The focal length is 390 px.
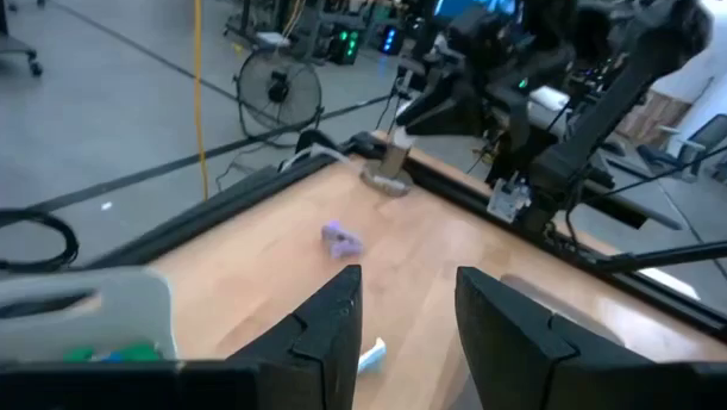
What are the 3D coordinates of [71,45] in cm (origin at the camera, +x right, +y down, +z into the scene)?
(-215.9, -117.8, 288.9)

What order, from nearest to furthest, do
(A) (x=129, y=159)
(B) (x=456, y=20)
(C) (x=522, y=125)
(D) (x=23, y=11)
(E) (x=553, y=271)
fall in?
1. (C) (x=522, y=125)
2. (B) (x=456, y=20)
3. (E) (x=553, y=271)
4. (A) (x=129, y=159)
5. (D) (x=23, y=11)

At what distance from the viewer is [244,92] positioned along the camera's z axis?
258.7cm

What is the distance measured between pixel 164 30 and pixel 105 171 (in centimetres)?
270.2

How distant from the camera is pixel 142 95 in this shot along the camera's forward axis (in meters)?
2.617

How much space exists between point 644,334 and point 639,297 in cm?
10.2

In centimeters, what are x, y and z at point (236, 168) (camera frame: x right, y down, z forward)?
(-72.9, -20.8, 223.2)

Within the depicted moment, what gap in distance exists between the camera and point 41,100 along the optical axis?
7.095 feet

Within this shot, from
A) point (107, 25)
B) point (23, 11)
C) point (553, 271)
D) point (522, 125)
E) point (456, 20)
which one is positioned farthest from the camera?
point (107, 25)

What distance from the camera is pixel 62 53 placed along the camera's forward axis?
9.003 ft

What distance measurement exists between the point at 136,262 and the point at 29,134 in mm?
2104

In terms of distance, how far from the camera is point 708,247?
0.574 meters

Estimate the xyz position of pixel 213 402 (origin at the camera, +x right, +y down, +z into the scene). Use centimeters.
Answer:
(-1.4, 1.9, 3.6)

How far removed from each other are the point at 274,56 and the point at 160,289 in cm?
249.3

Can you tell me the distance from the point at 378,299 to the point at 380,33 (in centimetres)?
572.8

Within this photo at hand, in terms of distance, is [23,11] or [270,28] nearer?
[23,11]

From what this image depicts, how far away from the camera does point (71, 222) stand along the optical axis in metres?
1.502

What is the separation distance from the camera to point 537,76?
0.413m

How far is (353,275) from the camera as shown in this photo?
9.7 cm

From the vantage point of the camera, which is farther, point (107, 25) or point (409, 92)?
point (107, 25)

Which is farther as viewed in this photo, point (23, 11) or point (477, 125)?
point (23, 11)

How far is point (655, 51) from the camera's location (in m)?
0.558

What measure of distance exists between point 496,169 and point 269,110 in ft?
6.526
